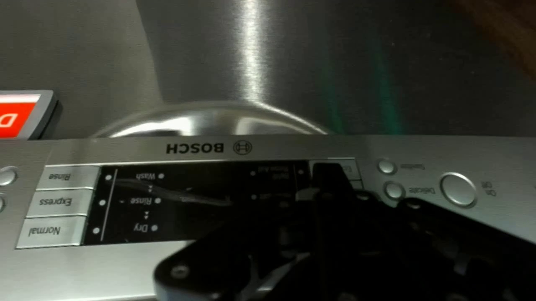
Which sits further from the lens, the rectangular button at pixel (49, 231) or the small round silver button at pixel (395, 191)?
Answer: The small round silver button
Give me the depth of the larger round silver button at pixel (458, 190). Write numbers in words.
Answer: Eighteen centimetres
